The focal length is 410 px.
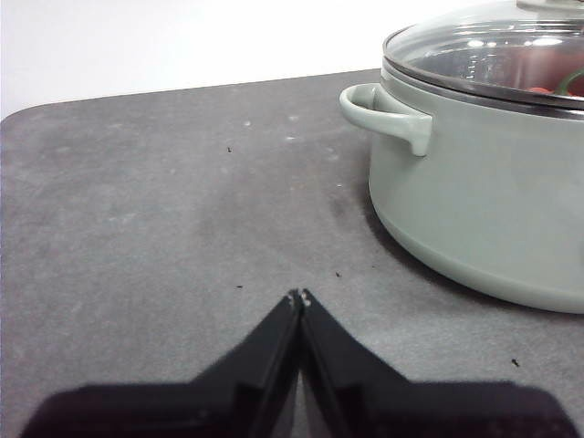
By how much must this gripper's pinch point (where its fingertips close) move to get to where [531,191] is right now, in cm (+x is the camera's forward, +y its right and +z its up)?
(8.4, 12.1, 4.2)

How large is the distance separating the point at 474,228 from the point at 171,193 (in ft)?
0.971

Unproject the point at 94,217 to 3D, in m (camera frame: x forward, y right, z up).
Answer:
(0.392, -0.192, 0.002)

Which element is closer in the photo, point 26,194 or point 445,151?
point 445,151

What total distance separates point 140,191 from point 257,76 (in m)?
0.397

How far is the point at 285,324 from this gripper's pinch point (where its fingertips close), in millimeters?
28

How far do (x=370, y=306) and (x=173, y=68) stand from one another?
58.5 centimetres

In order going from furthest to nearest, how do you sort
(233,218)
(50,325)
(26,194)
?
(26,194) → (233,218) → (50,325)

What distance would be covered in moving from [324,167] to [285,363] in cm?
37.1

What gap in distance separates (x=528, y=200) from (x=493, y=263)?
0.048m

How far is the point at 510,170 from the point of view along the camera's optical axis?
219 millimetres

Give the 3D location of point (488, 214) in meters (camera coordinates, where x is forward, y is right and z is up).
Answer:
(0.238, 0.109, 0.003)

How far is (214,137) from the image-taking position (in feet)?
1.775

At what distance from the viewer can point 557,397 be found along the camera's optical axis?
22.1 centimetres

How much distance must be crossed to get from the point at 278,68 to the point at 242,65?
0.066 meters

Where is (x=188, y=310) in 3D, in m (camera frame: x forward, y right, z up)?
(0.288, -0.077, -0.064)

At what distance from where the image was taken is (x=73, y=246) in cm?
35.6

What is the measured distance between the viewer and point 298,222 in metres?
0.372

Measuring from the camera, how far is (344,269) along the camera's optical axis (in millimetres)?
315

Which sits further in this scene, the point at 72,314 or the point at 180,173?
the point at 180,173

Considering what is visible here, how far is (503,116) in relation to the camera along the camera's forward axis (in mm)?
210

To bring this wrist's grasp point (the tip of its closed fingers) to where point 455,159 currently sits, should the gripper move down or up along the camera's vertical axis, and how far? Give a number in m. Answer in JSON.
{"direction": "up", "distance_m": 0.062}

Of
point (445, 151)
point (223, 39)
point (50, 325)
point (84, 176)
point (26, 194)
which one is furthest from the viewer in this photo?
point (223, 39)

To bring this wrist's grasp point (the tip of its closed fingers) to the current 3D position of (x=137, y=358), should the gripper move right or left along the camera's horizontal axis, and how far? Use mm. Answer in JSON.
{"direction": "left", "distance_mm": 100}

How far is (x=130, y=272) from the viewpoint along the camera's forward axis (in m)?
0.325

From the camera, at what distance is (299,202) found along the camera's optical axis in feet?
1.311

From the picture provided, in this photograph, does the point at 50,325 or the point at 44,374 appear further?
the point at 50,325
